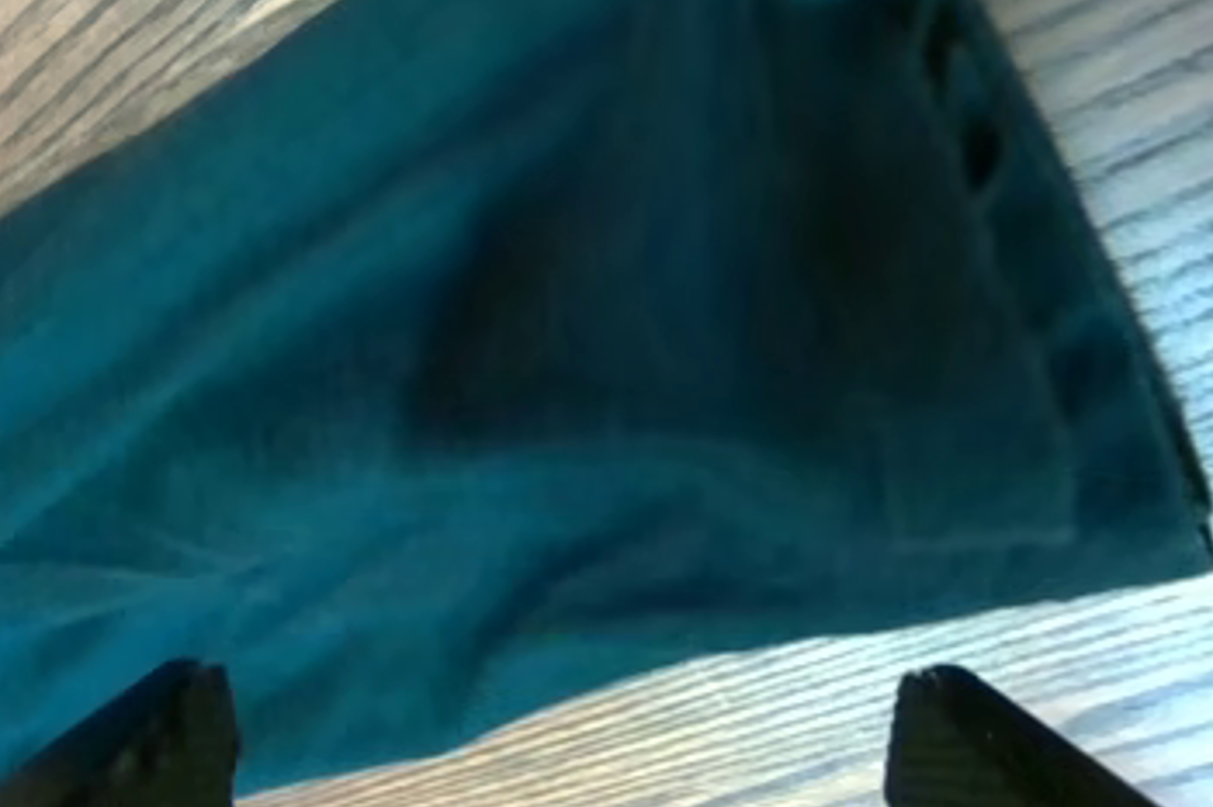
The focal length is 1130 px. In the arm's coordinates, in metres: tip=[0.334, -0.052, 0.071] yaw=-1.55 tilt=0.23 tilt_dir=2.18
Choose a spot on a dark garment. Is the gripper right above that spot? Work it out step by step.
Dark garment: at (563, 355)
Spot straight below the gripper: (657, 316)
Offset right in the image ≈ -0.012 m
Offset up in the image ≈ -0.007 m
Image right, in the arm's axes = (cos(yaw), sin(yaw)) = (cos(-1.55), sin(-1.55)) = (0.021, -1.000)
Image up, in the arm's axes = (-sin(yaw), cos(yaw)) = (1.000, 0.021)
Move = offset right * image right + offset up * image up = -0.012 * (0.021, -1.000) + (-0.007) * (1.000, 0.021) = (-0.007, 0.012) m
New position = tip + move = (0.334, -0.052) + (-0.007, 0.012) = (0.327, -0.040) m
Distance to move = sqrt((-0.007)^2 + 0.012^2) = 0.014 m
Lined up (within 0.02 m)? 0.014 < 0.02, so yes
